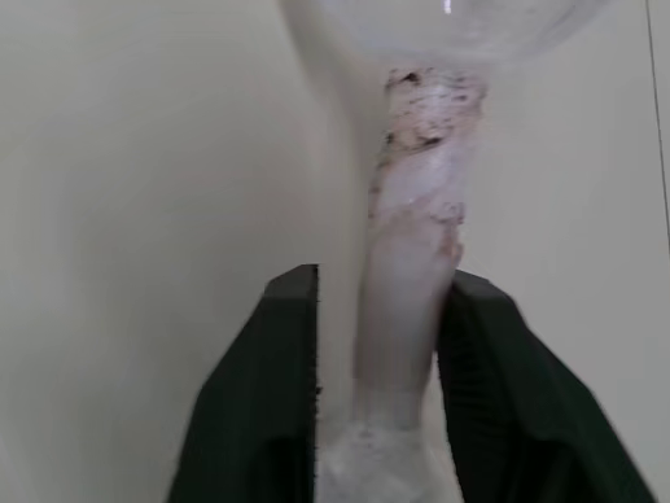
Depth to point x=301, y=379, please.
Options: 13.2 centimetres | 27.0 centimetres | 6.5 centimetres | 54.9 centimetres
6.5 centimetres

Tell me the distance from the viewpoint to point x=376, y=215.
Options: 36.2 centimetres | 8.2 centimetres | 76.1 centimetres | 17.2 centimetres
8.2 centimetres

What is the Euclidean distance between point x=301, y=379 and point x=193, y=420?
1.4 centimetres

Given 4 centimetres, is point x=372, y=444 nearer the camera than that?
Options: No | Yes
No

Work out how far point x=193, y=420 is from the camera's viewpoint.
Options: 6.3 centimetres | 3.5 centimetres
6.3 centimetres

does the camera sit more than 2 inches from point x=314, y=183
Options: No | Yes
Yes

